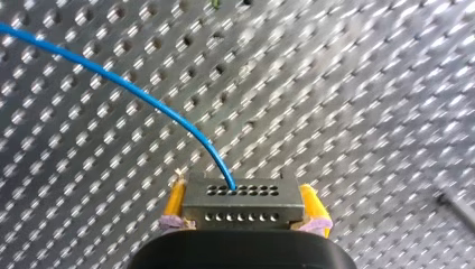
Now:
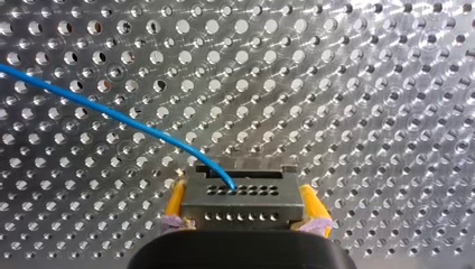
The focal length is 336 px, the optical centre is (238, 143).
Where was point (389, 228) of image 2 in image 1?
out of view
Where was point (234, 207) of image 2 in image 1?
moved
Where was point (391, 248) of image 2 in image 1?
out of view
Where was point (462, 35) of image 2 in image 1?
out of view
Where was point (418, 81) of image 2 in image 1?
out of view
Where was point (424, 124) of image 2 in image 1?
out of view
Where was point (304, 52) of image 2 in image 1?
out of view
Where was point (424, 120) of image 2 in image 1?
out of view
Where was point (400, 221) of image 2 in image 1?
out of view
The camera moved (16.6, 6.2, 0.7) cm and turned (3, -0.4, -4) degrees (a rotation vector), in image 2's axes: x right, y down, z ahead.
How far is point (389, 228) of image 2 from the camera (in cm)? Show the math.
In image 1: out of view, so can't triangulate
Estimated depth ≈ 29.0 cm
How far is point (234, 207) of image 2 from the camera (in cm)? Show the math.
In image 1: it moved, so can't triangulate
Estimated depth ≈ 13.6 cm
